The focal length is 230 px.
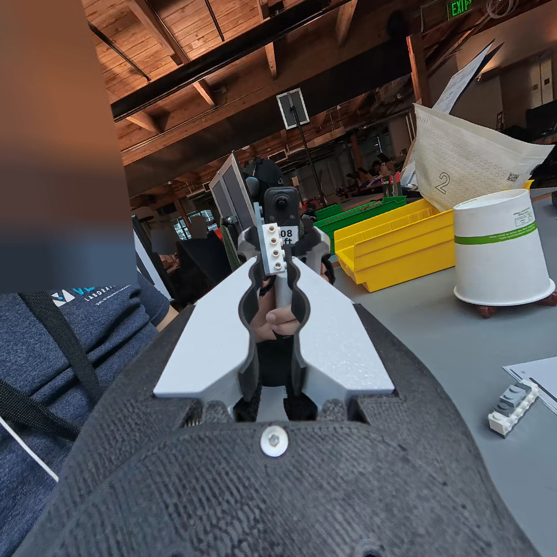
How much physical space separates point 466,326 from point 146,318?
0.395 meters

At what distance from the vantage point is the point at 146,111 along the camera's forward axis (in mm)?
4311

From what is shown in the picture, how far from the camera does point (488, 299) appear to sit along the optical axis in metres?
0.264

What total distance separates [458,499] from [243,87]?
18.785 feet

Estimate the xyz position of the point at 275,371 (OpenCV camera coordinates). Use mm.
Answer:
(-4, 118, 296)

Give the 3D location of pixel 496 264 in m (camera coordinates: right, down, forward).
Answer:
(0.234, -0.015, 0.250)

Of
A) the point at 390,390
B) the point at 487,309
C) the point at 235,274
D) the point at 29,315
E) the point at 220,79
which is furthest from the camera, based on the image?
the point at 220,79

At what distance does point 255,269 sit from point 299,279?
0.024m

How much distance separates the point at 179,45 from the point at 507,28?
594.4cm

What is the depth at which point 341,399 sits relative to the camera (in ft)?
0.208

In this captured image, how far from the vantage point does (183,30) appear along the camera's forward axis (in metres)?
2.996

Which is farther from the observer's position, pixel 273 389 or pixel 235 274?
pixel 273 389

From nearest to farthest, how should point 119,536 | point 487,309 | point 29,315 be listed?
point 119,536 < point 29,315 < point 487,309

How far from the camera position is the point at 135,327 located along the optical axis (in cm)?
28.4

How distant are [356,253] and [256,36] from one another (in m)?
3.977

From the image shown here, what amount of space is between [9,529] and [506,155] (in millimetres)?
634

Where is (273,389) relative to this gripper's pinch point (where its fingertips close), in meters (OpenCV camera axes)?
(-0.005, 0.151, 0.138)

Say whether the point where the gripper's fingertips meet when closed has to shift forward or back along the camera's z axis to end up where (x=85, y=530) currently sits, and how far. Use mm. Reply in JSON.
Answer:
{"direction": "back", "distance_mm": 114}

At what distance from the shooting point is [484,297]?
0.266m

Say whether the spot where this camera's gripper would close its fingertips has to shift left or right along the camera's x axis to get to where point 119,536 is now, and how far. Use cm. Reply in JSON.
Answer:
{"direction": "left", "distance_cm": 2.5}

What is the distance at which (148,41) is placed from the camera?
9.698ft

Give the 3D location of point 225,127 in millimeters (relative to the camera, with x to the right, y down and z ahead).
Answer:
(-1061, -3032, 4683)

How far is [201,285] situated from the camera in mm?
2791

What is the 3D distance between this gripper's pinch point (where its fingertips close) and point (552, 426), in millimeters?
218

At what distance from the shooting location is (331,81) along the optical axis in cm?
429.3

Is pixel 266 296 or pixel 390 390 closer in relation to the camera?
pixel 390 390

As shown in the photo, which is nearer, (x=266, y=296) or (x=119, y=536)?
(x=119, y=536)
